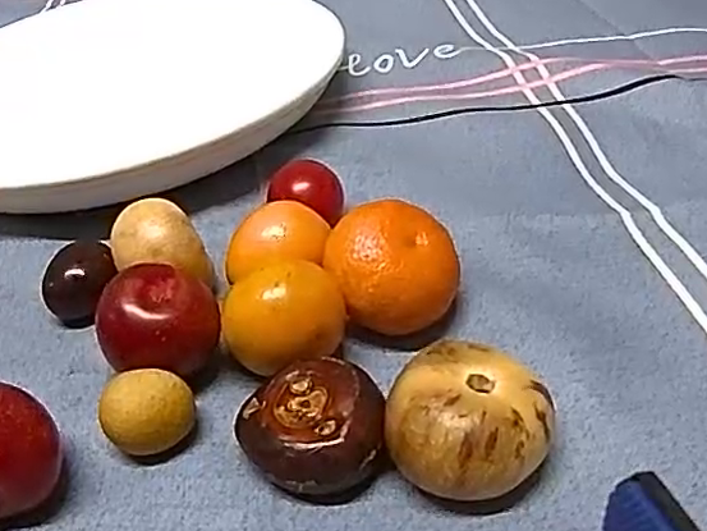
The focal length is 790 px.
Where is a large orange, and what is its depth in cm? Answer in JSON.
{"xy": [394, 264], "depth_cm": 24.5}
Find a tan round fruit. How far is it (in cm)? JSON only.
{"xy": [466, 415], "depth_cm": 18.9}
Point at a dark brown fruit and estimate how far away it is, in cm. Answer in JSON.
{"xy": [308, 426], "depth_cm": 20.6}
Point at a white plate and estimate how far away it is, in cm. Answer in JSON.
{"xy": [116, 96], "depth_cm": 44.0}
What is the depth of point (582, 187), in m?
0.32
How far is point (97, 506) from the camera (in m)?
0.21
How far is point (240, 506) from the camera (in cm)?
20.9
